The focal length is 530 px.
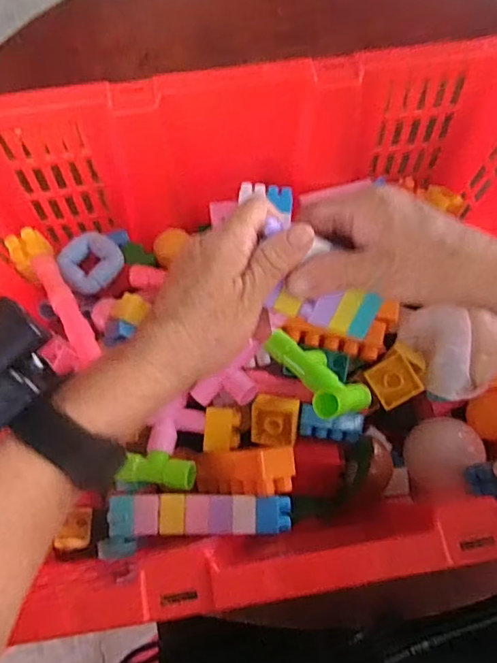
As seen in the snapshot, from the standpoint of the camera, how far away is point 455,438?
1.286ft

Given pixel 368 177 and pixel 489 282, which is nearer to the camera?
pixel 489 282

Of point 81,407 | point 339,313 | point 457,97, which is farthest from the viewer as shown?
point 457,97

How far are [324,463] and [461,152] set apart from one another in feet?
0.980

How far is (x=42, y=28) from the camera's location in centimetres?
65.5

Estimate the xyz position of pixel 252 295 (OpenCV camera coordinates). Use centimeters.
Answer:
(0.2, -1.9, 27.6)

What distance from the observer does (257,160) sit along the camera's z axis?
45.2cm

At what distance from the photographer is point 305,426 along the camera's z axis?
391 mm

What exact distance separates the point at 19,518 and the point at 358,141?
0.378 meters

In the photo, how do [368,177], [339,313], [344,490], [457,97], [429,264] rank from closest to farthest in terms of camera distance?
1. [429,264]
2. [339,313]
3. [344,490]
4. [457,97]
5. [368,177]

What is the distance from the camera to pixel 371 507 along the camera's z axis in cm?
37.6

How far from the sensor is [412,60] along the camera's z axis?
39.8cm

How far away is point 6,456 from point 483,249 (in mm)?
254

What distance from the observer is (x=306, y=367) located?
36.4 cm

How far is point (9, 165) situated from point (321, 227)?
0.265 meters

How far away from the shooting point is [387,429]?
42.0cm

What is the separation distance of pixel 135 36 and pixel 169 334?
20.67 inches

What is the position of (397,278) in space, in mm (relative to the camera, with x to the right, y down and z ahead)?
(80, -28, 281)

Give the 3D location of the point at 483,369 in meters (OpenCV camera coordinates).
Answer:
(0.177, 0.029, 0.397)

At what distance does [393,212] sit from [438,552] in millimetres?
177

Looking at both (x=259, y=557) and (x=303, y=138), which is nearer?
(x=259, y=557)

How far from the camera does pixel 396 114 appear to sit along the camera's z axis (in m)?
0.433

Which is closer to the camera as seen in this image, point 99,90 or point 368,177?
point 99,90
